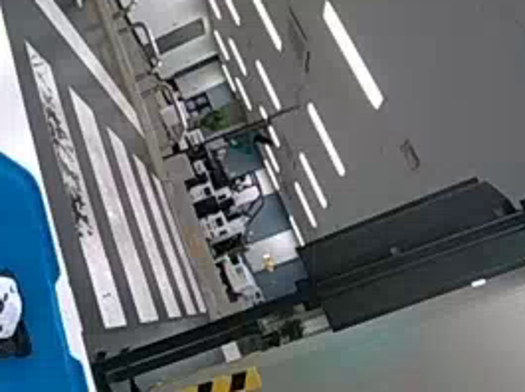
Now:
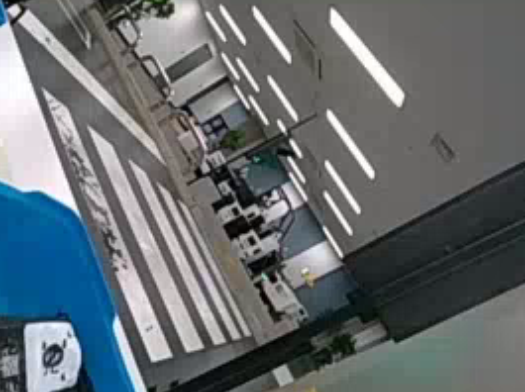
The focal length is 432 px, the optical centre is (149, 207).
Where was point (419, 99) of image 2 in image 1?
[395, 105]
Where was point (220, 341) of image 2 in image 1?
[176, 314]
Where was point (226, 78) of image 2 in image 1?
[216, 56]
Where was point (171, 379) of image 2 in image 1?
[122, 345]
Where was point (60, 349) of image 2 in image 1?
[1, 302]
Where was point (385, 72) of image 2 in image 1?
[368, 72]
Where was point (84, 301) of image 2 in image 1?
[31, 260]
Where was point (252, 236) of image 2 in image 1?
[220, 217]
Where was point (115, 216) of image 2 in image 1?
[87, 182]
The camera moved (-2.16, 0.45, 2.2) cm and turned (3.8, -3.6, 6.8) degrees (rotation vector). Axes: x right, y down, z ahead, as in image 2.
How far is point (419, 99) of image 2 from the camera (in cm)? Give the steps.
In image 1: (395, 105)
Lens distortion: small
Corrected for the turn = (395, 105) rotated by (-3.8, 3.6, -6.8) degrees = (415, 101)
Parallax in x = 415 − 419 = -4 px, too small to triangulate
Depth by eye ≈ 387.3 cm
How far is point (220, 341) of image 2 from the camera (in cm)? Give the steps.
In image 1: (176, 314)
Lens distortion: small
Corrected for the turn = (176, 314) rotated by (-3.8, 3.6, -6.8) degrees = (219, 340)
Parallax in x = 219 − 220 = -1 px, too small to triangulate
Depth by eye ≈ 440.0 cm
